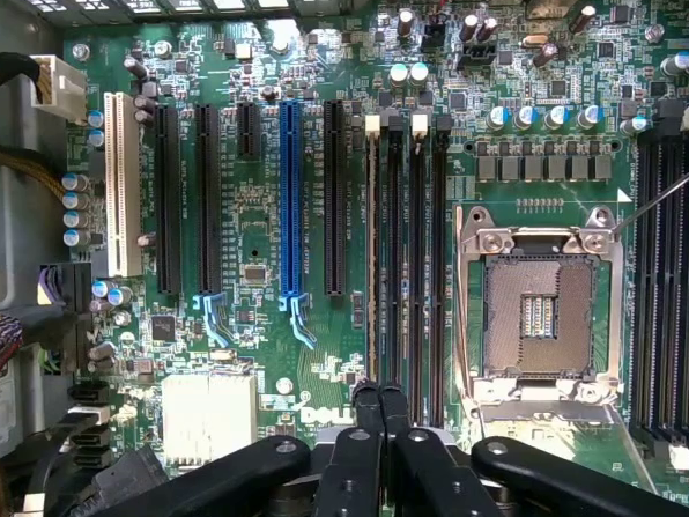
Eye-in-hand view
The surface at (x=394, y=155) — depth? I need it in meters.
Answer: roughly 0.212 meters
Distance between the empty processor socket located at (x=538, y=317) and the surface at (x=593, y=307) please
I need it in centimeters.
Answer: roughly 2.6 centimeters
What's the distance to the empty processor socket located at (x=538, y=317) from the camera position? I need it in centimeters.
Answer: roughly 21.4 centimeters
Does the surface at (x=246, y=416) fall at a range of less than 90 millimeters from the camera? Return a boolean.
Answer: false
